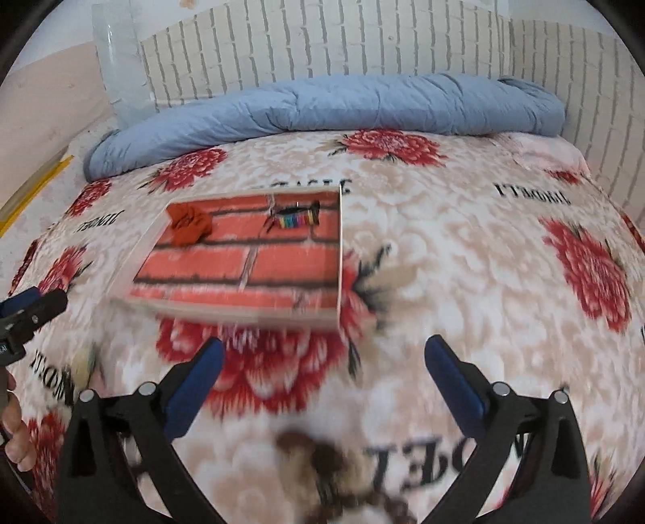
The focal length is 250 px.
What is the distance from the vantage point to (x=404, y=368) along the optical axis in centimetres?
21.7

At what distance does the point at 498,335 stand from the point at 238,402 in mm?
282

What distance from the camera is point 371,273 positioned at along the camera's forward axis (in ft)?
0.996

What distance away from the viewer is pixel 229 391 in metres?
0.211

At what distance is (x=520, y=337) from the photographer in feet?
0.682

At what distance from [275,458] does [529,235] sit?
1.562 feet

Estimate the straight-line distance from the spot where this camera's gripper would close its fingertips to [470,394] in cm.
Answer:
8.1

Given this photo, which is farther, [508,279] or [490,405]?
[508,279]

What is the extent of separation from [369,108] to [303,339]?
2.185 feet

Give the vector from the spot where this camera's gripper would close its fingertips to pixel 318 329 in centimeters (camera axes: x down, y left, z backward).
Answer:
(3.2, 0.6, -12.4)

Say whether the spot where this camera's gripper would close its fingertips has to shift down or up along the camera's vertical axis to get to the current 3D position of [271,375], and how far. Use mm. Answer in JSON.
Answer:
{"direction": "down", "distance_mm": 73}

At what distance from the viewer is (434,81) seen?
611 millimetres

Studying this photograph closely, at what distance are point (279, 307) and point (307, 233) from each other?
0.420 feet

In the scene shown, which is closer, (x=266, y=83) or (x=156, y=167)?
(x=156, y=167)

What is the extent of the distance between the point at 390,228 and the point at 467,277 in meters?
0.133

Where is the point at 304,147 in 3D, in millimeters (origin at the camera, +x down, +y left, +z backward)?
(-301, 48, -591)

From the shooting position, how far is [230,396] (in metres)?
0.207

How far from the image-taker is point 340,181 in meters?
0.452

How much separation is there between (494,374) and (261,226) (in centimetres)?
36.8

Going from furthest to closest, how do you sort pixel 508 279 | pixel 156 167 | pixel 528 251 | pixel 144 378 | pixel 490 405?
1. pixel 156 167
2. pixel 528 251
3. pixel 508 279
4. pixel 144 378
5. pixel 490 405

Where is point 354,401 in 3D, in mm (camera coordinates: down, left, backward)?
(126, -28, -202)

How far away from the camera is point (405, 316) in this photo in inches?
10.07

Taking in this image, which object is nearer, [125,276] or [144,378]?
[144,378]

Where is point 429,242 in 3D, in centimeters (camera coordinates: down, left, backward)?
(-3.1, -14.8, -32.3)

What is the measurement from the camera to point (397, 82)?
2.085ft

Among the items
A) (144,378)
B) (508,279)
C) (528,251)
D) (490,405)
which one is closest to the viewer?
(490,405)

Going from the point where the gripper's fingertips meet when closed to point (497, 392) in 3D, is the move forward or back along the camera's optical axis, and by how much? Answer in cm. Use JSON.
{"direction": "back", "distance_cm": 6.9}
